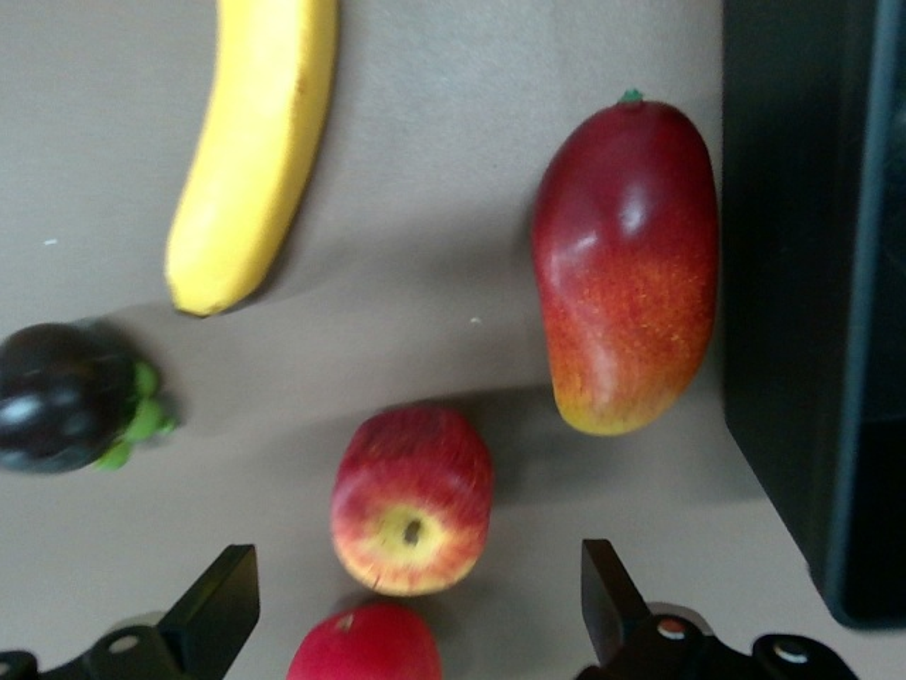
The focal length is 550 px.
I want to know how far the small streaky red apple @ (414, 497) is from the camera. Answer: 20.0 centimeters
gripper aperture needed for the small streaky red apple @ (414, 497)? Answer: 6.1 centimeters
